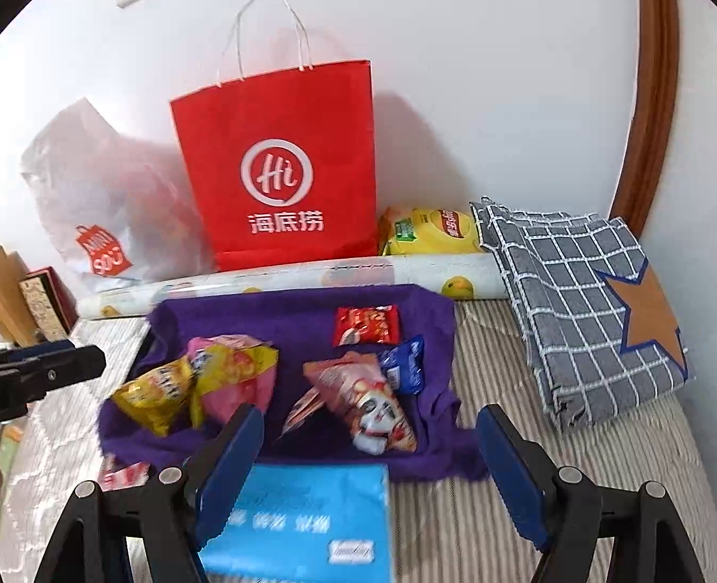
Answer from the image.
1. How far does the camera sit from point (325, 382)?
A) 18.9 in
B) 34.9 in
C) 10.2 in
C)
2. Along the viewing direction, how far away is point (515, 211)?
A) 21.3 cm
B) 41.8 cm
B)
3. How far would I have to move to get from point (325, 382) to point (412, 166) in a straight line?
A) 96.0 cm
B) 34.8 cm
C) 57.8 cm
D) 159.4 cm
B)
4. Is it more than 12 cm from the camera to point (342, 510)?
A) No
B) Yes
B)
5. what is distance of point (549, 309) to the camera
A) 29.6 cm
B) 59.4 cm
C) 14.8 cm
A)
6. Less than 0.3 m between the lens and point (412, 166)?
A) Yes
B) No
B)
